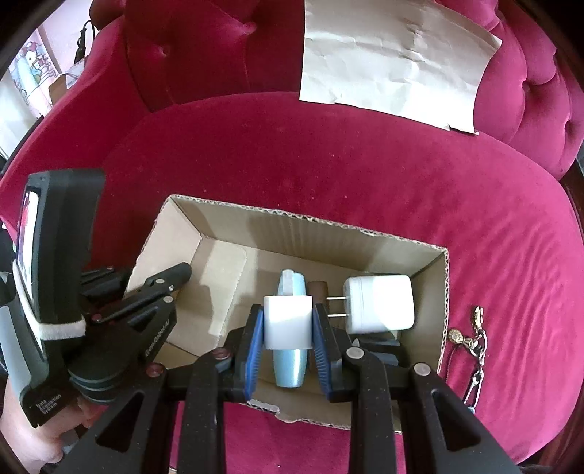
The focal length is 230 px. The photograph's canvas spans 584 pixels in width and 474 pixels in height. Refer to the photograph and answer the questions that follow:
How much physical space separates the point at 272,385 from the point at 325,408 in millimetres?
51

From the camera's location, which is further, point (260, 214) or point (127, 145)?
point (127, 145)

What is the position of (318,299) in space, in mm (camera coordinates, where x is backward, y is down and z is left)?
(-167, 36, -22)

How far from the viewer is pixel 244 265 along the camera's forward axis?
19.7cm

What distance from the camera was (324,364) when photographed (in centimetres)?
7.5

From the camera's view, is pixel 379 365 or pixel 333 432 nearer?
pixel 379 365

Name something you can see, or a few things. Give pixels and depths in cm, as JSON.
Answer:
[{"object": "crimson velvet sofa", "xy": [329, 157], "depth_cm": 23.7}]

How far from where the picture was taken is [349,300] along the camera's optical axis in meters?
0.150

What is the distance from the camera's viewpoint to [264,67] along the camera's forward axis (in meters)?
0.291

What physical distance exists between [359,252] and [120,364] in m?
0.163

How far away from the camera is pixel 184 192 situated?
0.240 metres

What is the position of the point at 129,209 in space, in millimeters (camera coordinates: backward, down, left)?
(-242, -57, 214)

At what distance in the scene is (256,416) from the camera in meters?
0.149

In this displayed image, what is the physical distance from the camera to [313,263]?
7.58 inches

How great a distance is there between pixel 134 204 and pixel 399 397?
327 millimetres

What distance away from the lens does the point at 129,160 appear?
0.943 feet

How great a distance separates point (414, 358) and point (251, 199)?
205 millimetres

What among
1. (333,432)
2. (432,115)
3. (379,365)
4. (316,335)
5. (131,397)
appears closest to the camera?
(131,397)
